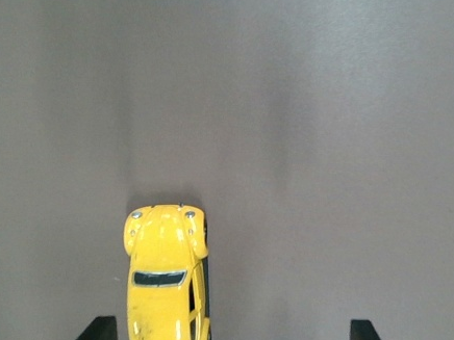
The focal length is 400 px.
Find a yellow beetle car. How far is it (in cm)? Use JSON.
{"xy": [165, 239], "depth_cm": 22.3}
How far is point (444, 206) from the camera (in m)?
0.247
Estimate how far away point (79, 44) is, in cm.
24.5
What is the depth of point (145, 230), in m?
0.224
